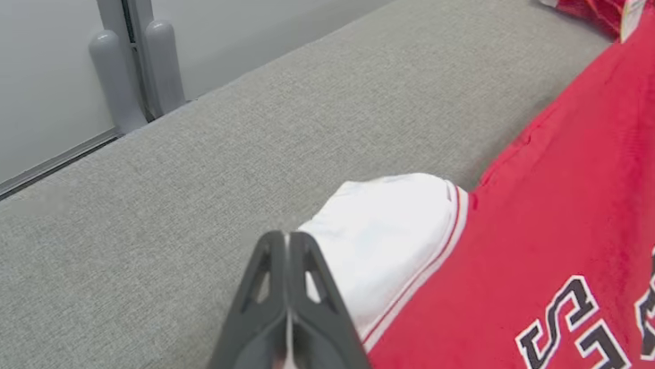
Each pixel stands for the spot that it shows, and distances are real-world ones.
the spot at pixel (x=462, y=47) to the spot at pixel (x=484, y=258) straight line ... 21.9 cm.
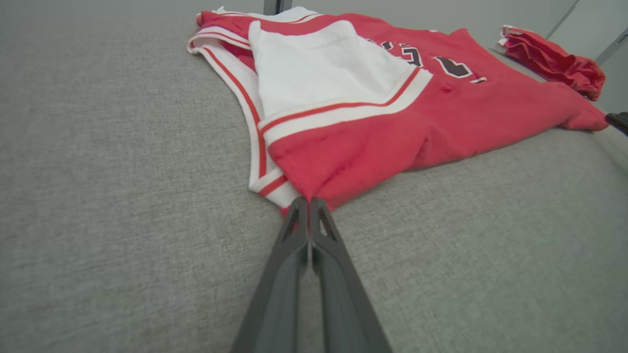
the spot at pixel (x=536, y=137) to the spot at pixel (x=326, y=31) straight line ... 21.4 cm.
